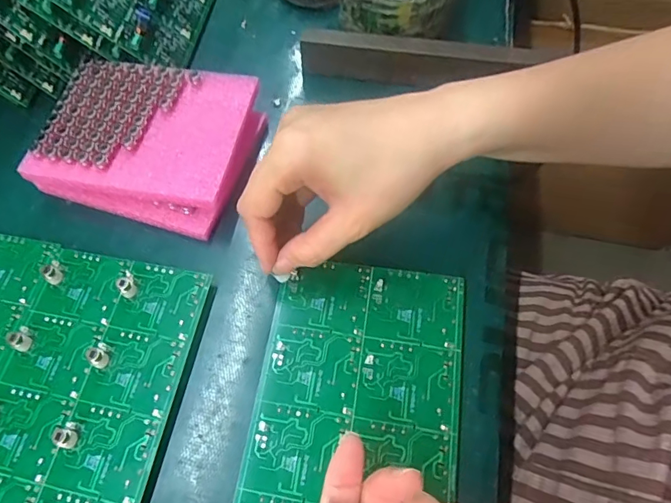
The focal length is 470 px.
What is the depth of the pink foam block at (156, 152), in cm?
33.5
